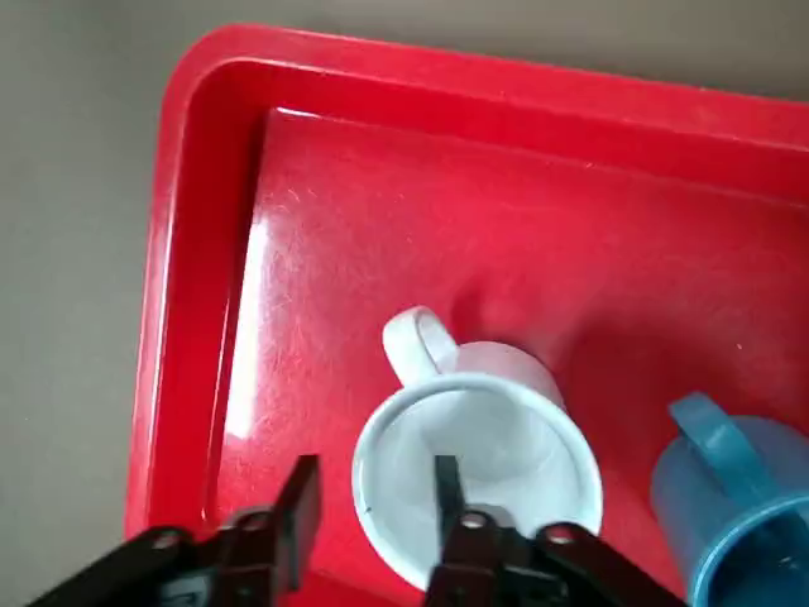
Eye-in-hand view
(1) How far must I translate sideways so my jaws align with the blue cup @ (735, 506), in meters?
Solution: My estimate is 0.10 meters to the right.
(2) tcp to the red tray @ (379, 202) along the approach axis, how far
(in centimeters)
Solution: Something like 7 centimeters.
